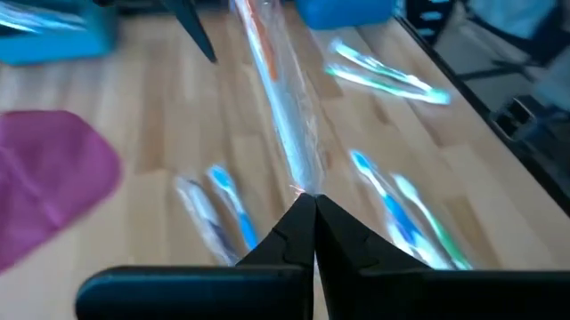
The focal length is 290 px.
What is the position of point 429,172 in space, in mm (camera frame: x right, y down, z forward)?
(179, 13, 359)

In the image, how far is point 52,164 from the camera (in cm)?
34.3

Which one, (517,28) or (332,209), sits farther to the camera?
(517,28)

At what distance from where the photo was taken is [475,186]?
34.9cm

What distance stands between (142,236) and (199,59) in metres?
0.309

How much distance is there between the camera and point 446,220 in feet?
1.054

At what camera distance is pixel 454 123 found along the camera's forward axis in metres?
0.411

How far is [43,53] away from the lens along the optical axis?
0.449 m

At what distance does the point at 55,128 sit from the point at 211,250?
0.891 ft

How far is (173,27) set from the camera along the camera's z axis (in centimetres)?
53.6

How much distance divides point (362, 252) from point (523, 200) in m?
0.382

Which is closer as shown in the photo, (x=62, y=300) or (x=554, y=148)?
(x=62, y=300)

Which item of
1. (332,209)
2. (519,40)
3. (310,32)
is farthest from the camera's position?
(519,40)

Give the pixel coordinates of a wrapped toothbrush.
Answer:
(277, 84)

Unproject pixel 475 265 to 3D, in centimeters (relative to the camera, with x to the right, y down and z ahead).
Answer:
(19.3, 10.6, 29.3)

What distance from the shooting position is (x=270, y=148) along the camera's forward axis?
14.79 inches

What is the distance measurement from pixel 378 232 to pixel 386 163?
0.096 meters

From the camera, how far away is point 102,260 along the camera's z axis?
0.943ft
